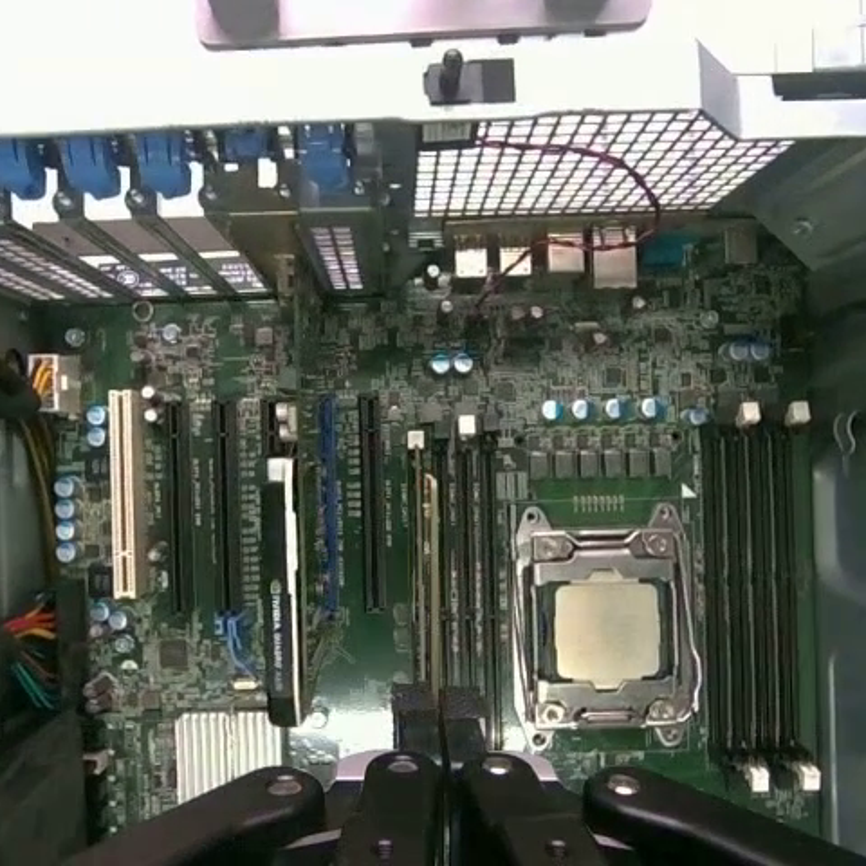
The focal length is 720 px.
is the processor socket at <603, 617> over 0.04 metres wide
Yep
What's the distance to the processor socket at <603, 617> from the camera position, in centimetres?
Approx. 29.5 centimetres
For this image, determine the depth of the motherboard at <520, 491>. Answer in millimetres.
Approx. 303 millimetres
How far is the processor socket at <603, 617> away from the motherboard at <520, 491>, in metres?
Approx. 0.062 metres
